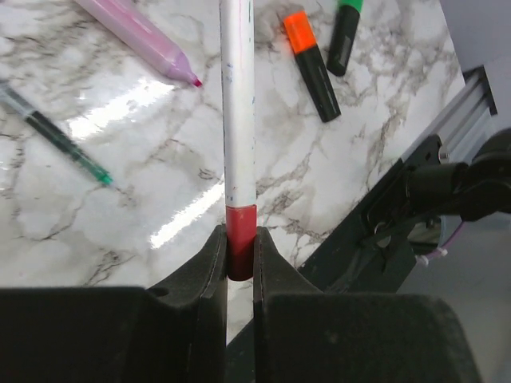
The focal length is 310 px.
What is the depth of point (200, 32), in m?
0.247
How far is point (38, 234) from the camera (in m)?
0.184
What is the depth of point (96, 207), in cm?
20.2
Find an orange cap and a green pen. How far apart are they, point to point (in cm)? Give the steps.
Orange cap: at (297, 25), depth ≈ 28.7 cm
Green pen: at (348, 28), depth ≈ 32.6 cm
Offset across the image ≈ 6.2 cm
Depth offset = 32.6 - 28.7 = 3.9 cm
Total distance = √(offset across the image² + depth offset²) = √(6.2² + 3.9²) = 7.3 cm
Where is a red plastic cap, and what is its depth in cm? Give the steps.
Pixel: (240, 219)
Edge pixels: (241, 207), (241, 280)
Size in pixels = 280 - 207 = 73 px
True size ≈ 2.9 cm
Distance = focal length · true size / size in pixels = 310 · 2.9 / 73 = 12.3 cm
